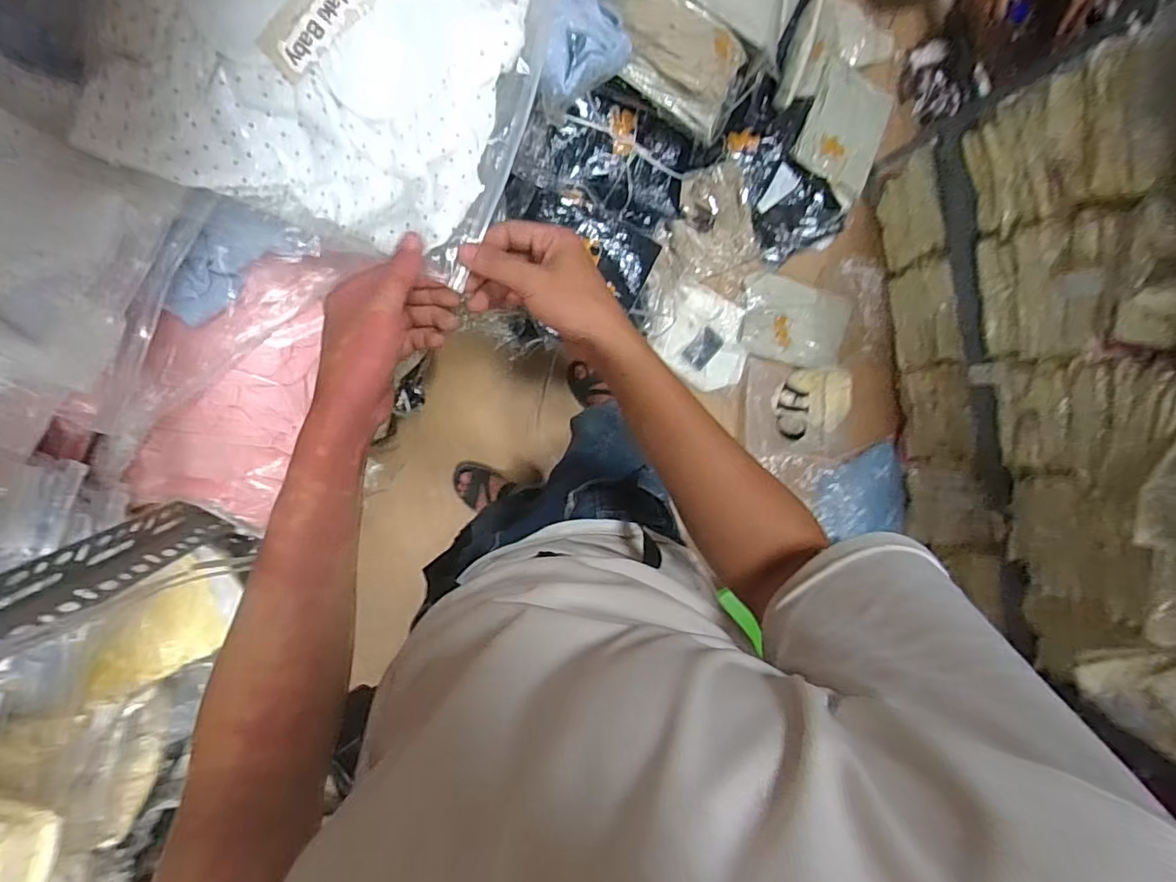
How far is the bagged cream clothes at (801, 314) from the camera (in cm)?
141.4
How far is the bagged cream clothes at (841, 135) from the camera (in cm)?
131.8
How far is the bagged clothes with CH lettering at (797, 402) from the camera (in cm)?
142.8
